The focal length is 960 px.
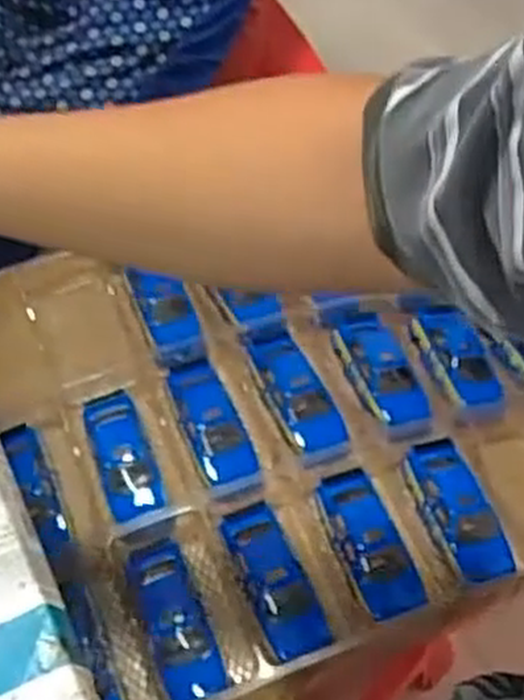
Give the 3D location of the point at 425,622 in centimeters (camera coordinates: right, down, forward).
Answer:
(12.5, 21.0, 73.6)

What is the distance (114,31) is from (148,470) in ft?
1.468

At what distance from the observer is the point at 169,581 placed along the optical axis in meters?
0.772

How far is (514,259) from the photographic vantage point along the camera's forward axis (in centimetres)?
33.2

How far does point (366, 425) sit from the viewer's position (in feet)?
2.752

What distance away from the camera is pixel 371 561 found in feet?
2.519

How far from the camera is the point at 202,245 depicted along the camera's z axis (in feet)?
1.510

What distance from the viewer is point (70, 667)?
0.429 metres

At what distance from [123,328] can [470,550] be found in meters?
0.375

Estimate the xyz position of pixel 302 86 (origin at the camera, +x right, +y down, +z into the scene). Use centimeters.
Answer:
(1.8, -12.0, 44.5)

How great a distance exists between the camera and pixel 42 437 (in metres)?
0.857

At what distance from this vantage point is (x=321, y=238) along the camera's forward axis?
445 mm

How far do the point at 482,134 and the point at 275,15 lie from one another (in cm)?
78.4

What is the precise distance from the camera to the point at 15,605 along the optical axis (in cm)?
44.7

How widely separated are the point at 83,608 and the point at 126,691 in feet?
0.241

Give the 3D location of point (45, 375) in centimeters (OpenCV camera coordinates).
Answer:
(-20.6, 2.5, 90.2)
